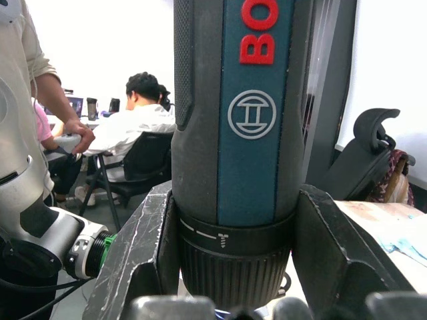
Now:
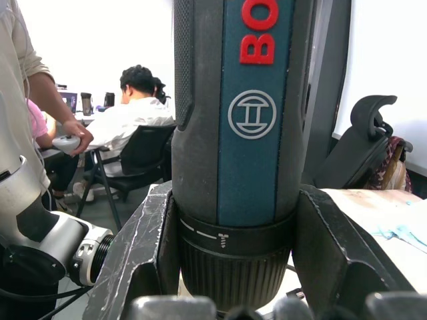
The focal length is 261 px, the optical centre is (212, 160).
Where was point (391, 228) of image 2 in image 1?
[392, 241]
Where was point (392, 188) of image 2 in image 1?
[394, 201]
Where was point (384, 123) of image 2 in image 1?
[387, 136]
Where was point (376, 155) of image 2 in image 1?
[379, 167]
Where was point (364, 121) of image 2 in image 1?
[367, 134]
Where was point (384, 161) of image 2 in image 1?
[387, 173]
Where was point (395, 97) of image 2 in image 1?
[398, 111]
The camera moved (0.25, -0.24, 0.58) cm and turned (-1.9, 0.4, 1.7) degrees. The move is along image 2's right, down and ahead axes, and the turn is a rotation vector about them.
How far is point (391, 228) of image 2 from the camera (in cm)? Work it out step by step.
In image 1: (392, 241)
Lens distortion: small
With the camera's turn undone = (392, 241) rotated by (1.9, -0.4, -1.7) degrees = (390, 226)
Shift in y = 226 − 228 = -2 px, too small to triangulate
Depth by eye ≈ 57.3 cm
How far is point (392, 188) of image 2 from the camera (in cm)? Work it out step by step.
In image 1: (394, 201)
Lens distortion: small
With the camera's turn undone = (394, 201) rotated by (1.9, -0.4, -1.7) degrees = (392, 187)
Shift in y = 187 − 188 = -1 px, too small to triangulate
Depth by eye ≈ 89.2 cm
